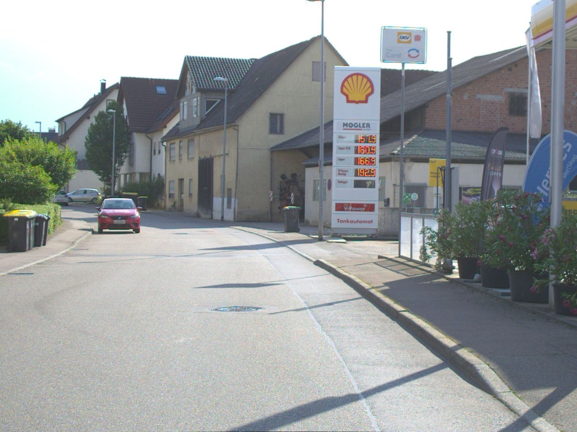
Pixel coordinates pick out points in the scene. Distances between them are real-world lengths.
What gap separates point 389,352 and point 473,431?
4.00 m

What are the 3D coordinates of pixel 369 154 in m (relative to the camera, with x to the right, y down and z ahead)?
(2.93, -2.21, 44.77)

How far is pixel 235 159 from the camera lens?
247 feet

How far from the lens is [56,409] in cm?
900

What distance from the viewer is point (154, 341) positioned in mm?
13018

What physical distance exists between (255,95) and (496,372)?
219 feet

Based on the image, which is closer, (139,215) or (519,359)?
(519,359)

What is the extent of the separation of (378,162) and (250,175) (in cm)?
2749

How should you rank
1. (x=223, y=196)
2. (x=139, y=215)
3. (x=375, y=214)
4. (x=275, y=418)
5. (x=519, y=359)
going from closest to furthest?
(x=275, y=418)
(x=519, y=359)
(x=375, y=214)
(x=139, y=215)
(x=223, y=196)

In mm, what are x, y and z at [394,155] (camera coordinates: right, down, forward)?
(4425, -2515, 51549)

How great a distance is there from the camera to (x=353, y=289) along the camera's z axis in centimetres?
2018

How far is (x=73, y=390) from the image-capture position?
9.83m

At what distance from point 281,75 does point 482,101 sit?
1695 centimetres

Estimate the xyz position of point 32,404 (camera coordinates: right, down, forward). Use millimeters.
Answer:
(-1893, 1392, 9146)

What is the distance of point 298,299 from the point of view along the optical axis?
60.5 ft

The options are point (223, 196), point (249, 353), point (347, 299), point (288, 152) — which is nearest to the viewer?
point (249, 353)

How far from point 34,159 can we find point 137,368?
41.7m

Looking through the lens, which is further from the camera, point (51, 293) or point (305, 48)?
point (305, 48)

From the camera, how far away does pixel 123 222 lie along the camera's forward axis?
50.8 metres

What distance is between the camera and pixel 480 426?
27.3 feet

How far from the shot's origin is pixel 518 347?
1162cm

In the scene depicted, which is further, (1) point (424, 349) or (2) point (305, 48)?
(2) point (305, 48)

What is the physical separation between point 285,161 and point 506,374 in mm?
62370
